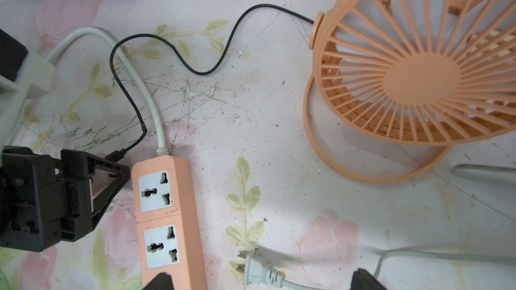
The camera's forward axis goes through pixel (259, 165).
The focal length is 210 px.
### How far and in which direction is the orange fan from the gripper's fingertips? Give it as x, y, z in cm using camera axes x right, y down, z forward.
[9.4, -9.7, 2.6]

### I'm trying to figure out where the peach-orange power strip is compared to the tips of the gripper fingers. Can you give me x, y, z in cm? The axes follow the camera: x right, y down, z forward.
[-8.8, 1.4, 11.0]

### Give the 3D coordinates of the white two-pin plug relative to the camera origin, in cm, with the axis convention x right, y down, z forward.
[-0.1, 9.6, 19.5]

